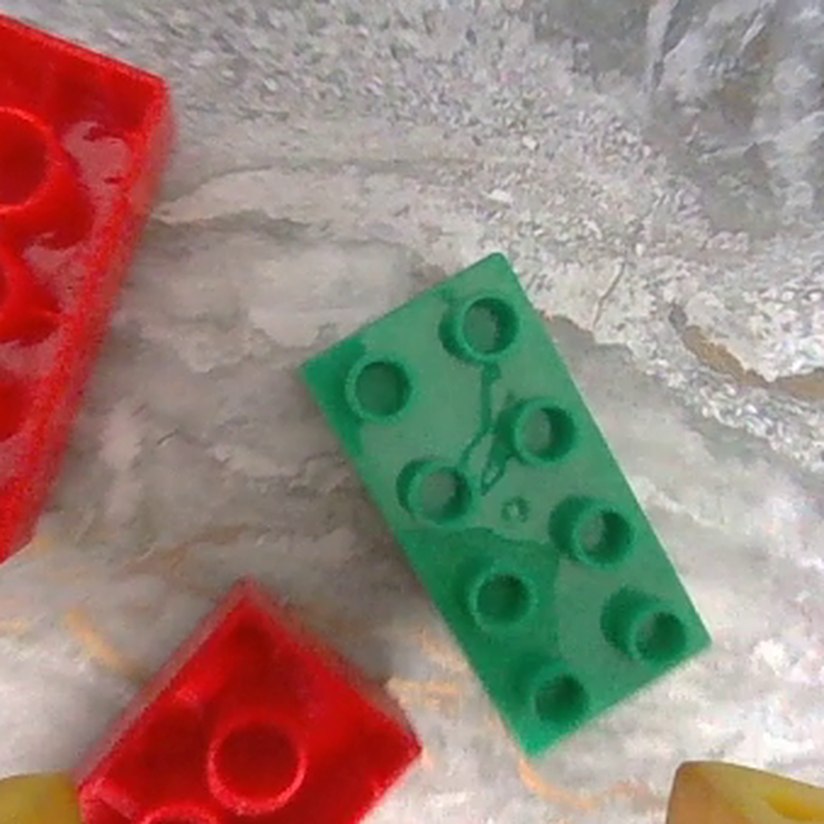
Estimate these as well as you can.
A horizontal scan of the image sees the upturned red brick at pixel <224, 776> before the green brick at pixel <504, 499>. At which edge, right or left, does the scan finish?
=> right
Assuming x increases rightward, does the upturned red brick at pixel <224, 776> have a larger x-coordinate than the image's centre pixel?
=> no
